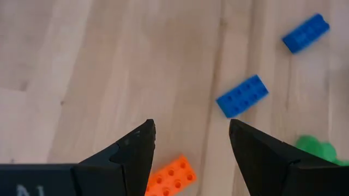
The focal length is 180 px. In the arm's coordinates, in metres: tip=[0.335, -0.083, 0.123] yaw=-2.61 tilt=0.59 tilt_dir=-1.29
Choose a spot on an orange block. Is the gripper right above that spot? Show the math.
Orange block: pixel (169, 177)
Where the gripper would land: (168, 135)
Gap right in the image ≈ -0.001 m
Gap up in the image ≈ -0.048 m
Image right, in the arm's axes = (cos(yaw), sin(yaw)) = (cos(-2.61), sin(-2.61)) = (-0.862, -0.507)
Image up, in the arm's axes = (-sin(yaw), cos(yaw)) = (0.507, -0.862)
Move = gap right · image right + gap up · image up = -0.001 · (-0.862, -0.507) + (-0.048) · (0.507, -0.862) = (-0.023, 0.042) m
Target = tip + move = (0.335, -0.083) + (-0.023, 0.042) = (0.312, -0.041) m
Length of the move = √((-0.023)² + 0.042²) = 0.048 m
Lined up (within 0.02 m)? 0.048 ≥ 0.02, so no
